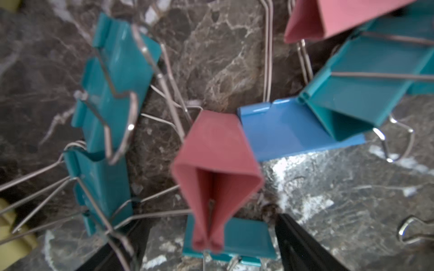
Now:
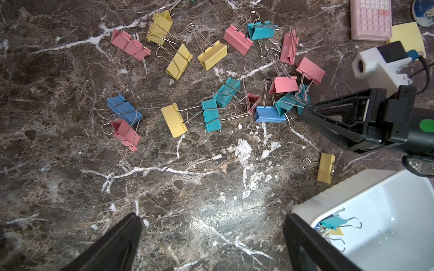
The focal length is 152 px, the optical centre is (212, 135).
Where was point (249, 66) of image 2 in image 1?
out of view
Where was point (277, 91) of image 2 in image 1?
[335, 20]
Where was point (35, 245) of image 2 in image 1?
out of view
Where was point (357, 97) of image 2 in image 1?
moved
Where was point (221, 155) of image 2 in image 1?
[164, 256]
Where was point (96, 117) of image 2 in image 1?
out of view
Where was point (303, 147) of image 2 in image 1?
[408, 192]
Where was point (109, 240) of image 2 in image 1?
on the gripper
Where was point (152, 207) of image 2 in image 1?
out of view
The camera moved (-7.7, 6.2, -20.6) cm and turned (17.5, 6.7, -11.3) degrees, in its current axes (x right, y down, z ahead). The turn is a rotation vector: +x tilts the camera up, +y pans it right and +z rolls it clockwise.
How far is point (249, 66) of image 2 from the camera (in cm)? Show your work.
Match in image 1: out of view, so can't triangulate
Estimated depth ≈ 29.0 cm
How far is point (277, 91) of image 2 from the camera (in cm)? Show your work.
Match in image 1: (335, 20)
Lens distortion: small, but non-square pixels can throw off triangulation
Estimated depth ≈ 26.5 cm
